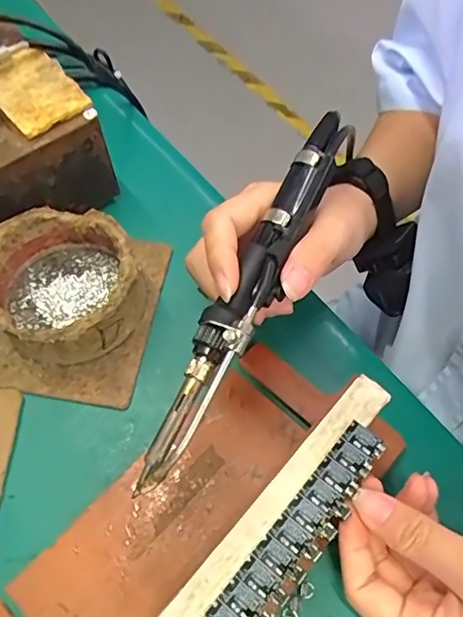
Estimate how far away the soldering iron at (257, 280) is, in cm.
24.6
